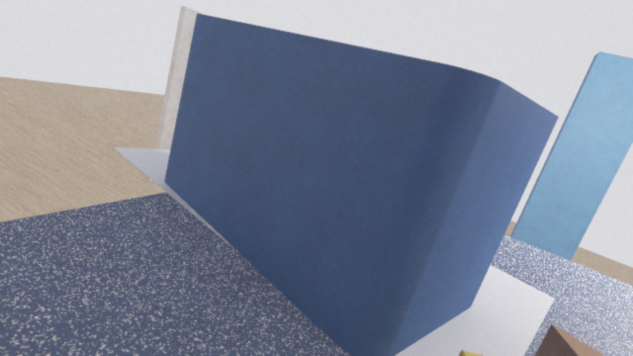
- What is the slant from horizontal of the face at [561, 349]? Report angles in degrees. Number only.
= 90
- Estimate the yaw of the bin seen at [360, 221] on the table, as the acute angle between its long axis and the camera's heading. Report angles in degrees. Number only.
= 49
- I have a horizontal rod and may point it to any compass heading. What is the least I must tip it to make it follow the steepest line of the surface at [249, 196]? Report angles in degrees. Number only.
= 90
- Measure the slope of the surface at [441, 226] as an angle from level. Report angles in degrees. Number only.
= 90
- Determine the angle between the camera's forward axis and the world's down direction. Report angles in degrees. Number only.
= 75
